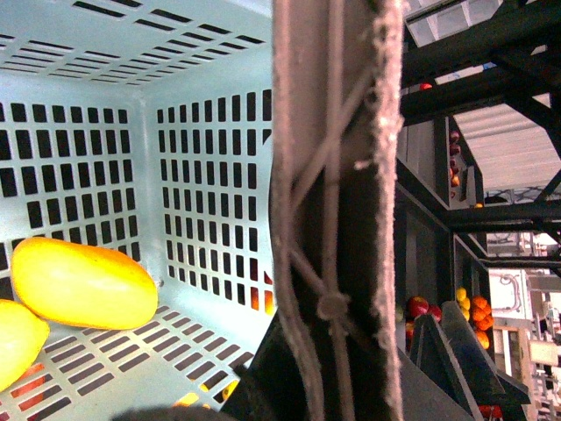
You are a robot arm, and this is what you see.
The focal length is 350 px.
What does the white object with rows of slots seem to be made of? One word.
Plastic
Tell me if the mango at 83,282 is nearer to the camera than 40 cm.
yes
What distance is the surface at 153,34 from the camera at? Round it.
As far as I can tell, the surface at 153,34 is 19 cm from the camera.
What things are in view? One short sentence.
A white slotted crate with yellow-orange produce, a dark upright part in front, and dark shelving with colourful round items.
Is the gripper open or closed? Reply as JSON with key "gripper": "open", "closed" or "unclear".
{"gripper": "unclear"}
